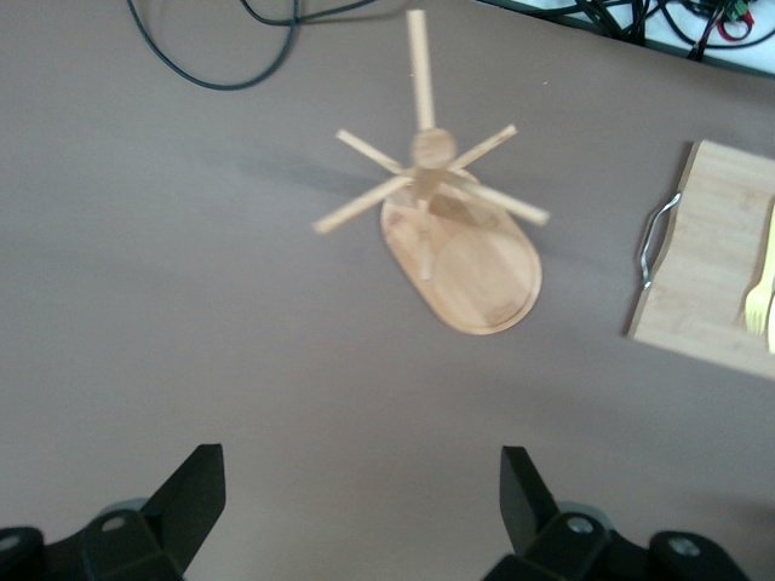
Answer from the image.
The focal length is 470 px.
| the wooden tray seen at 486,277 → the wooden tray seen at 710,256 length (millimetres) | 258 |
